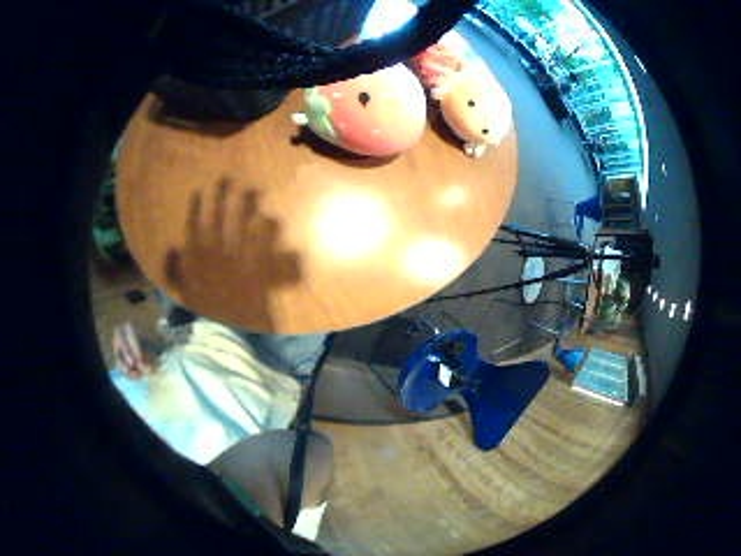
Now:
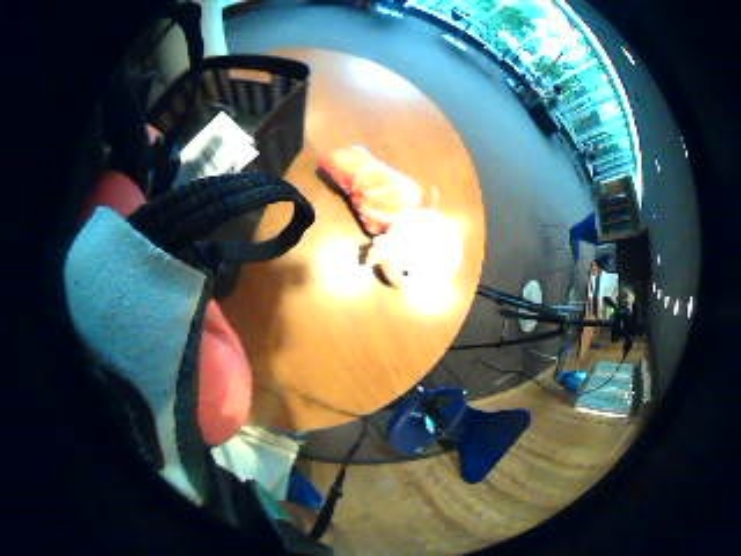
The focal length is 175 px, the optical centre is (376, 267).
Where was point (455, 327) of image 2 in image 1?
[498, 210]
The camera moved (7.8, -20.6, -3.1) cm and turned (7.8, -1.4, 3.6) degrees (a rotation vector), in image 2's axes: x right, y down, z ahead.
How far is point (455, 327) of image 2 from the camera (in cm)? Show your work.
In image 1: (498, 210)
Lens distortion: too large to triangulate
Depth by eye ≈ 32.2 cm
